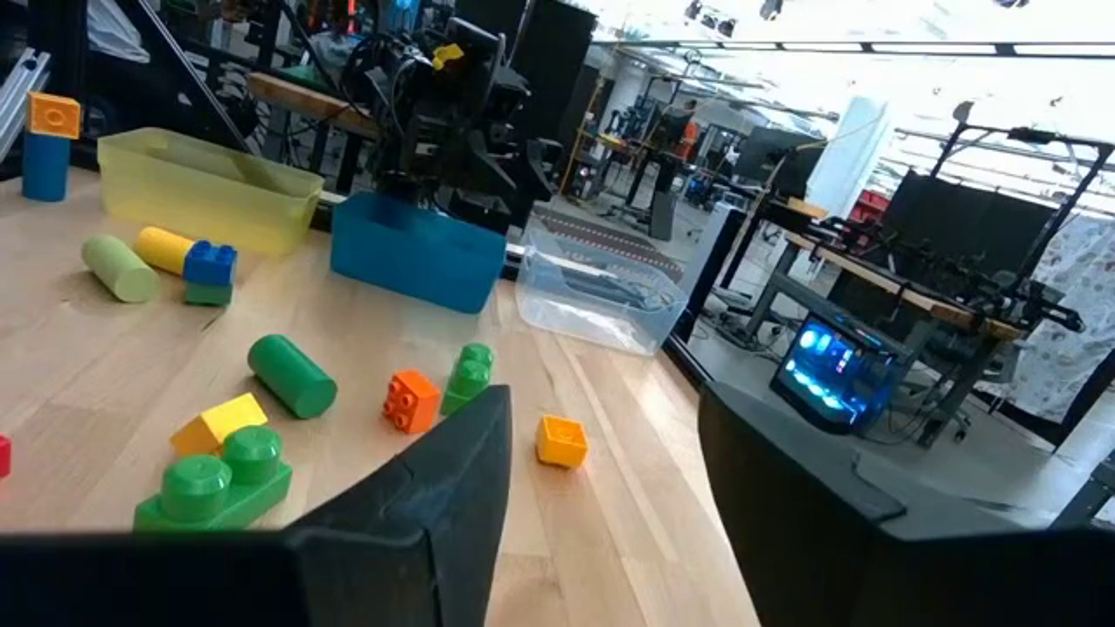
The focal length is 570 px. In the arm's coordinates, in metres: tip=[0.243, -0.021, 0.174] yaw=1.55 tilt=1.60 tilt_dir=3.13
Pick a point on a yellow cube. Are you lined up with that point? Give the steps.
Yellow cube: pixel (199, 438)
Where the gripper would land if it went straight down: below the image
Gap right in the image ≈ -0.143 m
Gap up in the image ≈ 0.153 m
Image right, in the arm's axes = (cos(yaw), sin(yaw)) = (cos(1.55), sin(1.55)) = (0.021, 1.000)
Image up, in the arm's axes = (-sin(yaw), cos(yaw)) = (-1.000, 0.021)
Move = gap right × image right + gap up × image up = -0.143 × (0.021, 1.000) + 0.153 × (-1.000, 0.021) = (-0.156, -0.140) m
Target = tip + move = (0.243, -0.021) + (-0.156, -0.140) = (0.087, -0.161) m
Distance to move = √((-0.156)² + (-0.140)²) = 0.210 m
Lined up (within 0.02 m)? 0.210 ≥ 0.02, so no
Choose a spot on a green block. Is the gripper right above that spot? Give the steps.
Green block: pixel (218, 493)
Where the gripper would land if it went straight down: below the image
Gap right in the image ≈ -0.112 m
Gap up in the image ≈ 0.114 m
Image right, in the arm's axes = (cos(yaw), sin(yaw)) = (cos(1.55), sin(1.55)) = (0.021, 1.000)
Image up, in the arm's axes = (-sin(yaw), cos(yaw)) = (-1.000, 0.021)
Move = gap right × image right + gap up × image up = -0.112 × (0.021, 1.000) + 0.114 × (-1.000, 0.021) = (-0.116, -0.110) m
Target = tip + move = (0.243, -0.021) + (-0.116, -0.110) = (0.127, -0.131) m
Distance to move = √((-0.116)² + (-0.110)²) = 0.160 m
Lined up (within 0.02 m)? 0.160 ≥ 0.02, so no
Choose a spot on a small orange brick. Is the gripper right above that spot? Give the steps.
Small orange brick: pixel (412, 401)
Where the gripper would land if it went straight down: below the image
Gap right in the image ≈ -0.053 m
Gap up in the image ≈ 0.244 m
Image right, in the arm's axes = (cos(yaw), sin(yaw)) = (cos(1.55), sin(1.55)) = (0.021, 1.000)
Image up, in the arm's axes = (-sin(yaw), cos(yaw)) = (-1.000, 0.021)
Move = gap right × image right + gap up × image up = -0.053 × (0.021, 1.000) + 0.244 × (-1.000, 0.021) = (-0.245, -0.048) m
Target = tip + move = (0.243, -0.021) + (-0.245, -0.048) = (-0.002, -0.069) m
Distance to move = √((-0.245)² + (-0.048)²) = 0.250 m
Lined up (within 0.02 m)? 0.250 ≥ 0.02, so no
